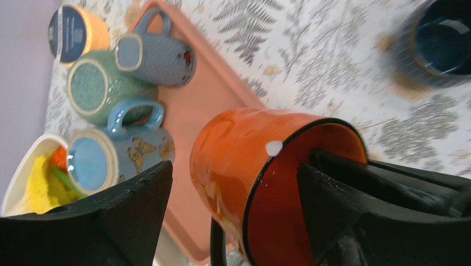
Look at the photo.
After a horizontal mirror of the image, is the blue mug at 432,48 found to the left or right of the base-up blue-patterned mug at 113,152? left
In a Ken Burns effect going from the base-up blue-patterned mug at 113,152 to the blue mug at 432,48, does the view drift right or left? right
